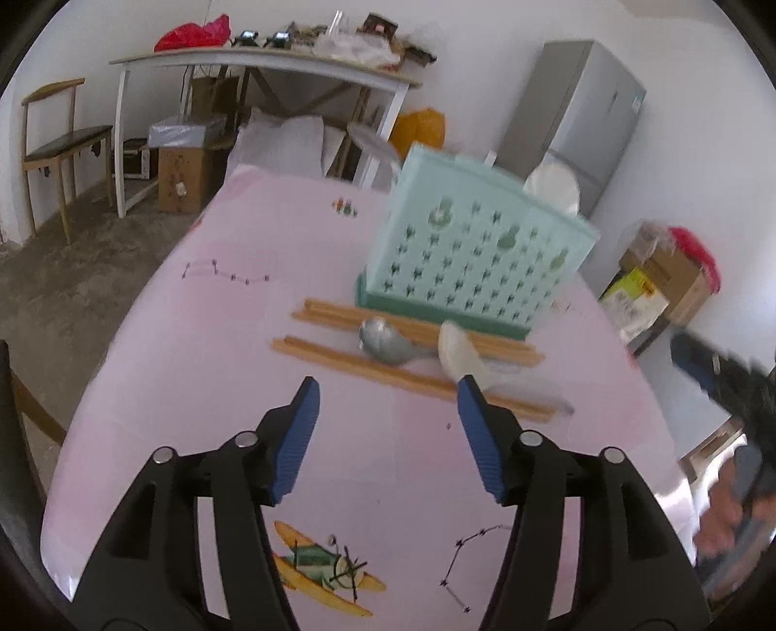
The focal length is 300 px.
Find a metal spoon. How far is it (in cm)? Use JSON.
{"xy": [388, 340], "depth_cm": 21.8}
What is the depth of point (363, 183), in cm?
91.9
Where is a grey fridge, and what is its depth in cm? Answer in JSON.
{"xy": [577, 117], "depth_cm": 122.0}
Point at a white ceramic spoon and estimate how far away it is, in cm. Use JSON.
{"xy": [460, 357], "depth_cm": 22.7}
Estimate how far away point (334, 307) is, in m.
0.23
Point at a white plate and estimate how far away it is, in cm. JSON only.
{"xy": [553, 187], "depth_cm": 23.1}
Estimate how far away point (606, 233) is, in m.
1.59
